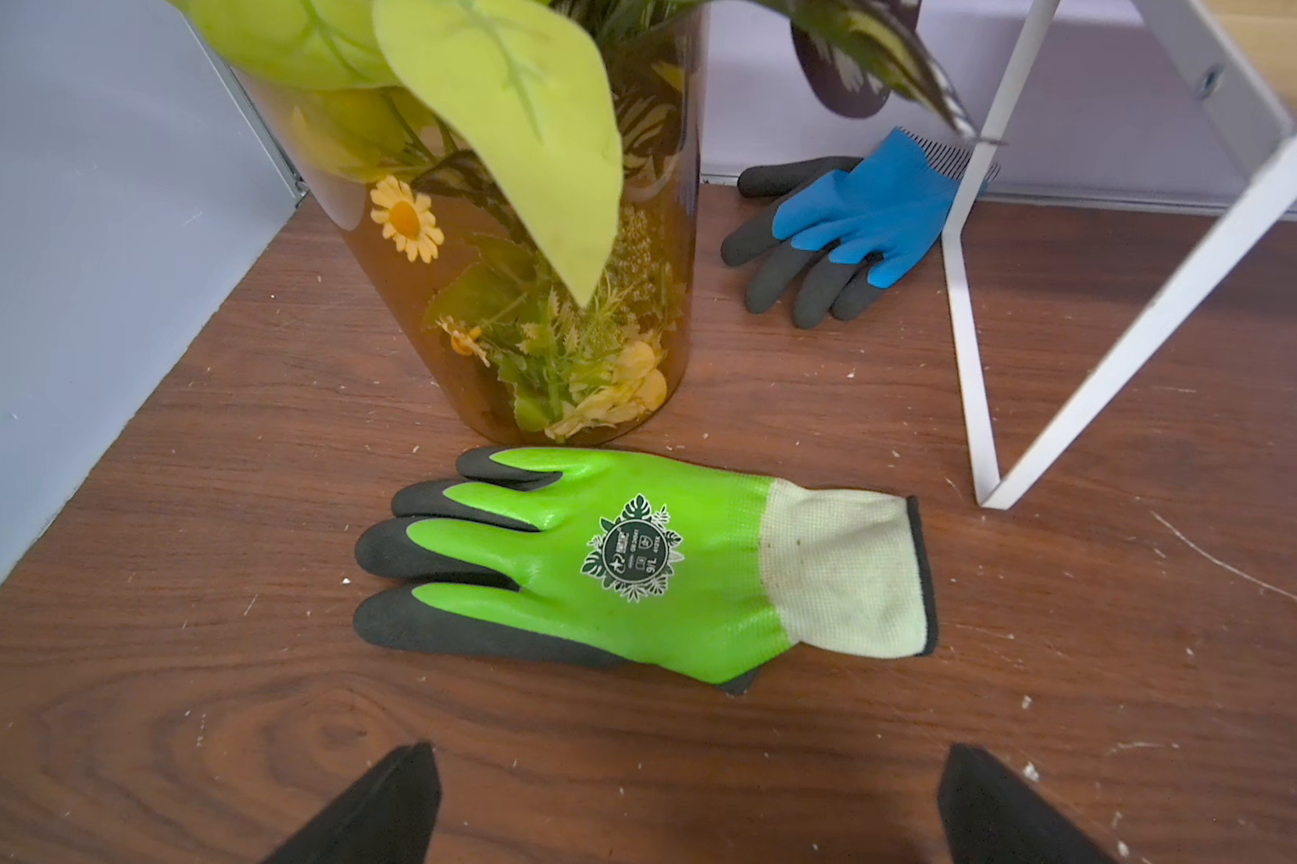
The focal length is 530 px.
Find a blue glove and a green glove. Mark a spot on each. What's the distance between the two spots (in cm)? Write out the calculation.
Blue glove: pixel (860, 219), depth: about 32.7 cm
Green glove: pixel (639, 569), depth: about 22.2 cm
Offset in the image plane: about 22.4 cm
Depth offset = 32.7 - 22.2 = 10.5 cm
Total distance = sqrt(offset in the image plane^2 + depth offset^2) = sqrt(22.4^2 + 10.5^2) = 24.7 cm
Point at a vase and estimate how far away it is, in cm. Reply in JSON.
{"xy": [526, 291], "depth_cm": 19.3}
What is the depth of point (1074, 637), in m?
0.222
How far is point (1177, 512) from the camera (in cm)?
25.2
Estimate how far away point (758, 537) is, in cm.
23.4
